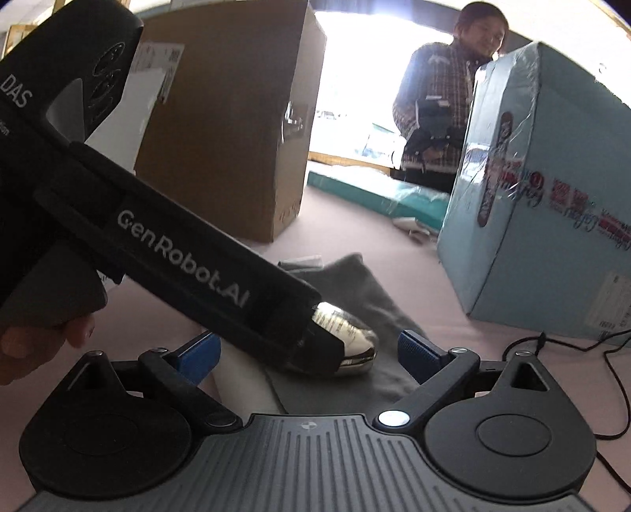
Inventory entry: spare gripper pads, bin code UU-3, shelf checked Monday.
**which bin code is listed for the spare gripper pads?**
The bin code is UU-3.

**From this vantage point, how far off is the point at column 401, row 125, in centimetres?**
88.6

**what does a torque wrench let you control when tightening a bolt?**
the torque applied

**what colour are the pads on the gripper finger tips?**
dark blue

**If I drew a straight line from the spot at pixel column 351, row 335 to the person at pixel column 435, row 73, how long would it be, in centimetres?**
100.0

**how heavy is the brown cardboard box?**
Can't tell its weight from a photo.

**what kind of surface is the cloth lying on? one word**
Table

**Find the depth of the point at column 152, row 369. [centimetres]**
7.3

